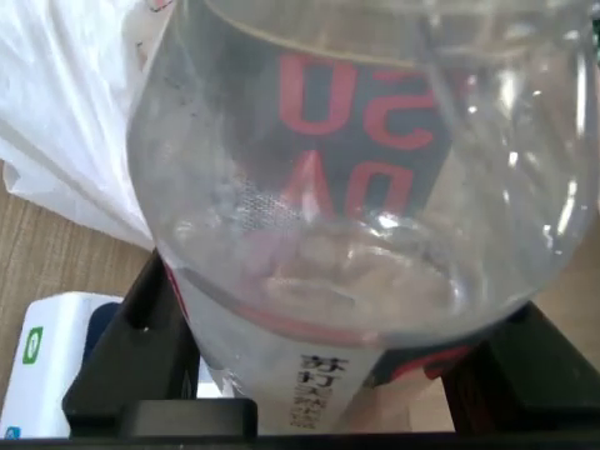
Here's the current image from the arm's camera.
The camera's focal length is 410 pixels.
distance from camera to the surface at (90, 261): 24.1 centimeters.
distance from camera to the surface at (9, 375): 20.0 centimeters.
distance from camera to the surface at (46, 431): 16.9 centimeters.
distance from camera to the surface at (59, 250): 22.9 centimeters.
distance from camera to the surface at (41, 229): 22.4 centimeters.
